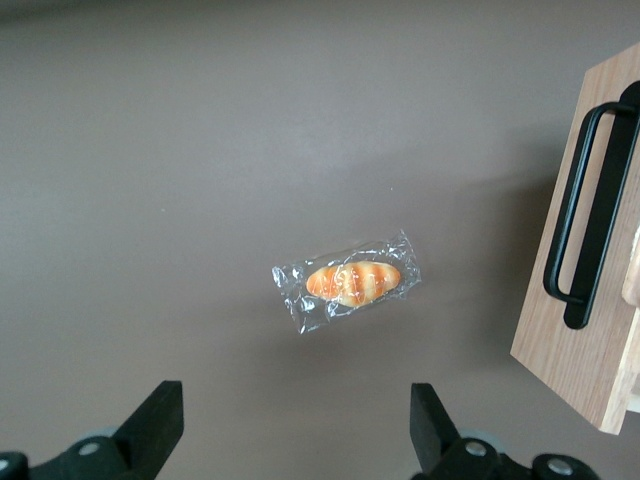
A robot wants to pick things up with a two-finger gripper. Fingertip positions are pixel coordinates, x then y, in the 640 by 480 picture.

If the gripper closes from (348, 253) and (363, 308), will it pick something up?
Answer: Yes

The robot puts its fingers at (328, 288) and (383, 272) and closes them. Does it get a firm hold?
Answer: No

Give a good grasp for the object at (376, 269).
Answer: [[344, 251], [360, 311]]

